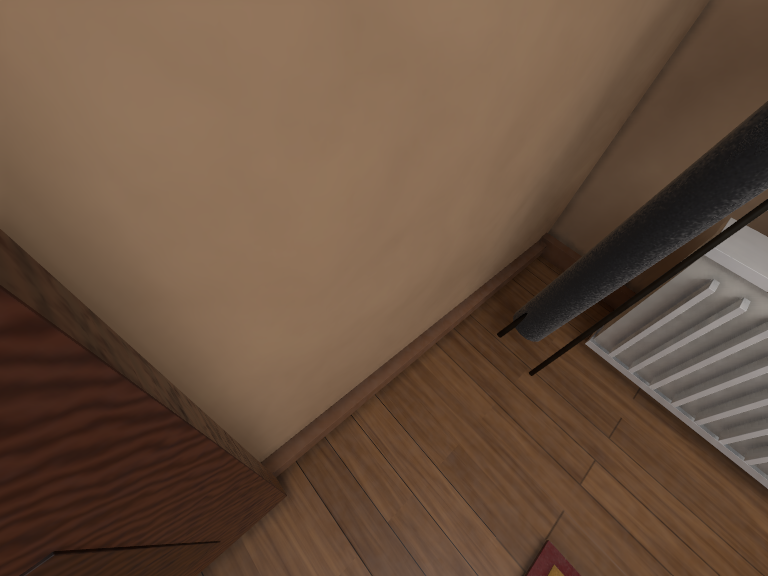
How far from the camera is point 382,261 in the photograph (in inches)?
32.49

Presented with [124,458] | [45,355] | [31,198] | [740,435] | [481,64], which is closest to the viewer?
[45,355]

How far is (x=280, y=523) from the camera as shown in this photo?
47.97 inches

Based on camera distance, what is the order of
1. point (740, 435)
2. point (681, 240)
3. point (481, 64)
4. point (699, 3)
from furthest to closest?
point (740, 435)
point (699, 3)
point (681, 240)
point (481, 64)

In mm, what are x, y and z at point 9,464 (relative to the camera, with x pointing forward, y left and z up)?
(282, 316, -149)

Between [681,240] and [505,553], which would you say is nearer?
[681,240]

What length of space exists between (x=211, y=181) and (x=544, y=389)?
1714mm

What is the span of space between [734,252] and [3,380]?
1709 millimetres

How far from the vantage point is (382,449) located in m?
1.40

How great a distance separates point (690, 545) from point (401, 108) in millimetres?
1927

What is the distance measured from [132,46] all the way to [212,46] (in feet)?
0.21

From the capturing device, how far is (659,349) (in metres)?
1.42

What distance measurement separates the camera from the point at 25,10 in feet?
0.73

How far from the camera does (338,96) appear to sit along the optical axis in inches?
16.87

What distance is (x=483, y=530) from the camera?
1273mm

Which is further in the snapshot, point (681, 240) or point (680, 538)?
point (680, 538)

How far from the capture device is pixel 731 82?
4.228ft

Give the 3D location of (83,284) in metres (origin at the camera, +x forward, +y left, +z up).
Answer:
(0.367, 0.330, 0.004)

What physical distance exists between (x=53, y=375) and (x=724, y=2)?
2.08 metres

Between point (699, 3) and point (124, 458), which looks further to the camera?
point (699, 3)

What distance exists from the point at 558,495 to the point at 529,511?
150mm

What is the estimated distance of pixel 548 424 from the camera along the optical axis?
154.1cm

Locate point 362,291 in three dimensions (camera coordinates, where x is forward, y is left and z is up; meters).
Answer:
(0.861, 0.055, -0.009)
